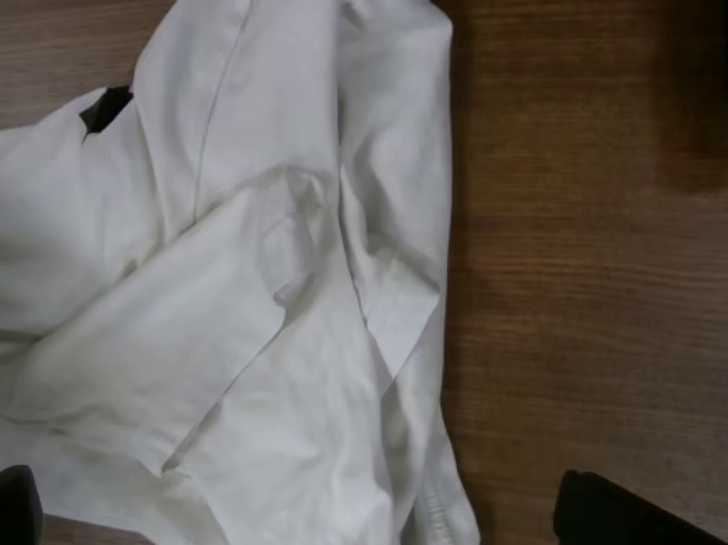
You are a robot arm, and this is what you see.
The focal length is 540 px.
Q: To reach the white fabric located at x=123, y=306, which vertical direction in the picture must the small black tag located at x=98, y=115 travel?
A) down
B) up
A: A
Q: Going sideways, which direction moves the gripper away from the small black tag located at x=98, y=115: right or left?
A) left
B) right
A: B
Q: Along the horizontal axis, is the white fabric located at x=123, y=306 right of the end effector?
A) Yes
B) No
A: B
